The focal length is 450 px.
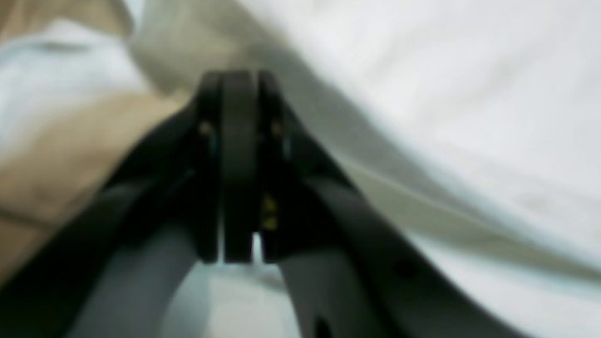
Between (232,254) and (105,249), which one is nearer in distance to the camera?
(105,249)

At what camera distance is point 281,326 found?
13.5 centimetres

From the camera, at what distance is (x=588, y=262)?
0.556ft

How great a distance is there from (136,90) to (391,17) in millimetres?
95

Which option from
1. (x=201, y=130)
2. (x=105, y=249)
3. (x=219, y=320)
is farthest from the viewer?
(x=219, y=320)

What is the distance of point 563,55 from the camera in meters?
0.185

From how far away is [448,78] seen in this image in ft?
0.557

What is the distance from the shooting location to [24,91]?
124 millimetres

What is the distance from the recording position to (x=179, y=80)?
137 millimetres

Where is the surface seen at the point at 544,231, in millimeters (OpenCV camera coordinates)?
(78, 19, 162)

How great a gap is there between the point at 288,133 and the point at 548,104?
12.7cm

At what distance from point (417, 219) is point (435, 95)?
0.150 feet

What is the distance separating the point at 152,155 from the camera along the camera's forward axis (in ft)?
0.284

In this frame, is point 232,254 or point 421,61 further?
point 421,61

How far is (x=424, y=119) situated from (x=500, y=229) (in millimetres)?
42

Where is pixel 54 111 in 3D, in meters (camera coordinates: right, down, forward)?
(-0.074, -0.017, 0.126)

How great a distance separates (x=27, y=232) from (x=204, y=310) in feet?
0.179

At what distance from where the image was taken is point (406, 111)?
0.162m

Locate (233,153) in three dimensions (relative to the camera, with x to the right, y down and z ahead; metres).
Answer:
(-0.015, -0.004, 0.097)

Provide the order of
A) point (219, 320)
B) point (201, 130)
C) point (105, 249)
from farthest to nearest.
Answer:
point (219, 320)
point (201, 130)
point (105, 249)

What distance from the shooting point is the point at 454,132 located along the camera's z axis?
16.7 cm

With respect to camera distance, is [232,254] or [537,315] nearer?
[232,254]
